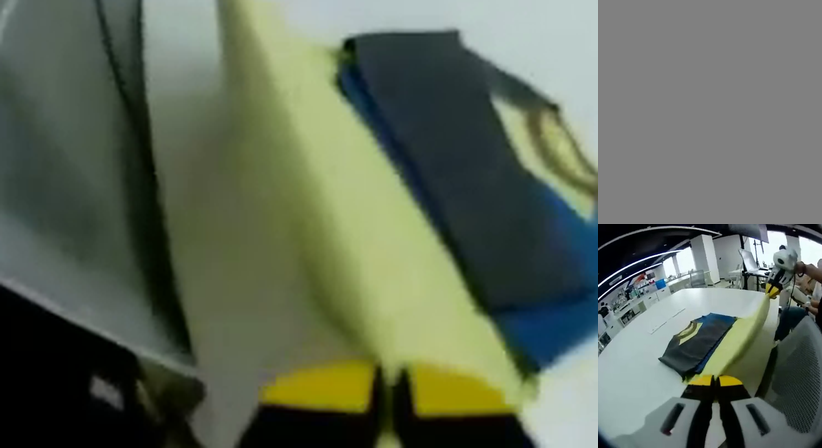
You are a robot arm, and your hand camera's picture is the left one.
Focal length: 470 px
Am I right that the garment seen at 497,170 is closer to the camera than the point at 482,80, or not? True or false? True
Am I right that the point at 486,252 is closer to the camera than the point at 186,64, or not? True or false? True
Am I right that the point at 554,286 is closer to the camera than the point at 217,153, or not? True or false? True
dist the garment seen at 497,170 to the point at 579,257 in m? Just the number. 0.091
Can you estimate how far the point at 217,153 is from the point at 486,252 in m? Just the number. 0.203
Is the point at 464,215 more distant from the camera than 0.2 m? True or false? True
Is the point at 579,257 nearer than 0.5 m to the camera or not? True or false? True
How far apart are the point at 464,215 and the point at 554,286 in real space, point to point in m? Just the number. 0.080
